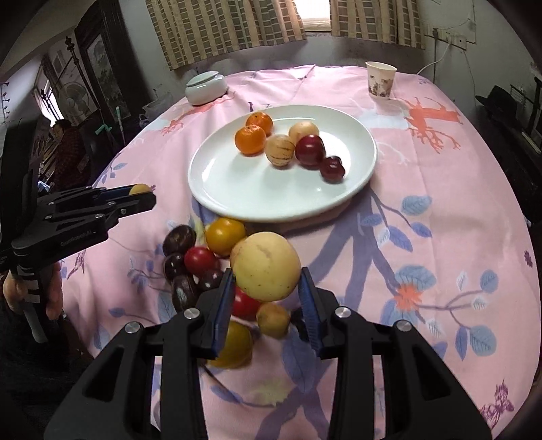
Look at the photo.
From the lens, the spot at 339,208 is about 221 mm away.
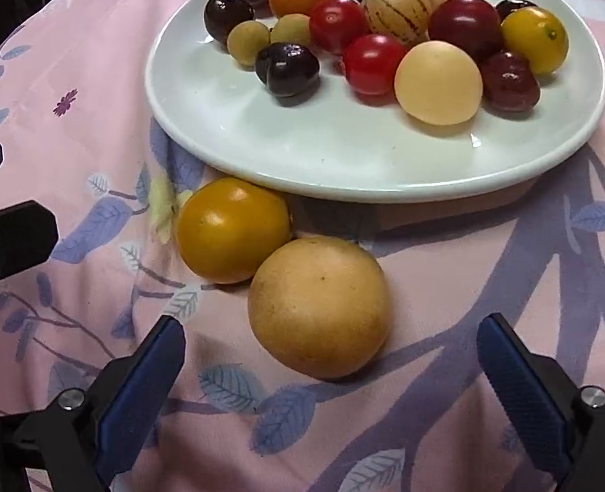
From the lens, the spot at 342,46 is about 165 mm away.
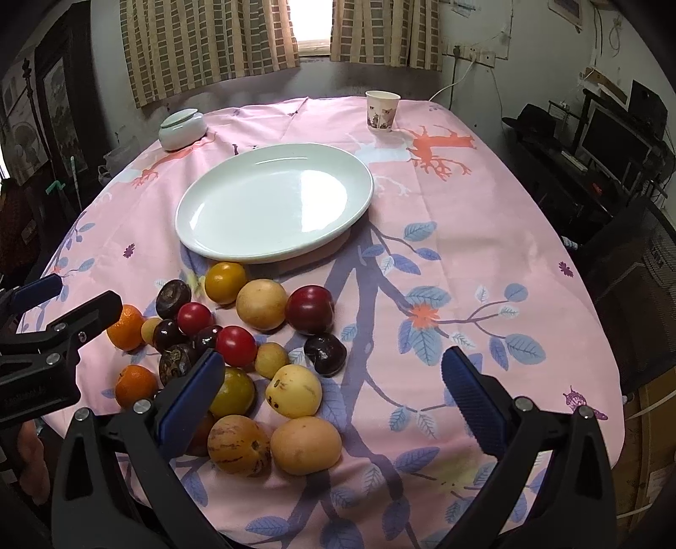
From the lens, the spot at 370,365 is about 195 mm away.
